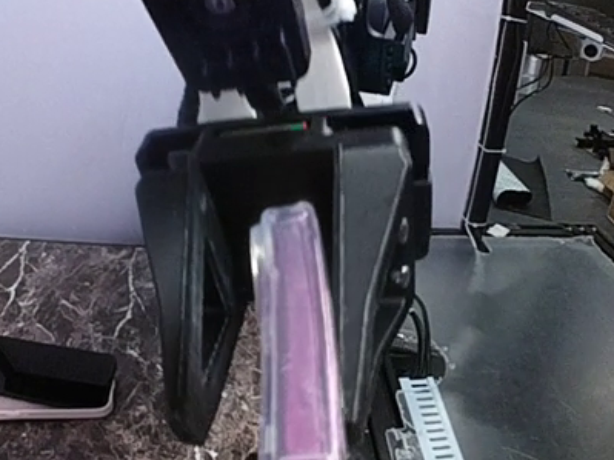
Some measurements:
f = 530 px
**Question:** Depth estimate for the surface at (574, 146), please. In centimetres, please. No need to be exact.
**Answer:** Close to 393 cm.

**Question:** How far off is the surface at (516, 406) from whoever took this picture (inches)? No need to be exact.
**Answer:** The depth is 20 in.

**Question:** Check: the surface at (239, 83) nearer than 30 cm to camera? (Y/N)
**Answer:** Y

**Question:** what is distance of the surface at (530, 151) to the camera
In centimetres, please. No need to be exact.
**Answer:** Estimated at 369 cm.

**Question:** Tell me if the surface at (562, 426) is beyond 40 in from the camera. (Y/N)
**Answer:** N

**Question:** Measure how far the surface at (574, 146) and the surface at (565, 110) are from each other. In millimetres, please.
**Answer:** It's about 1317 mm.

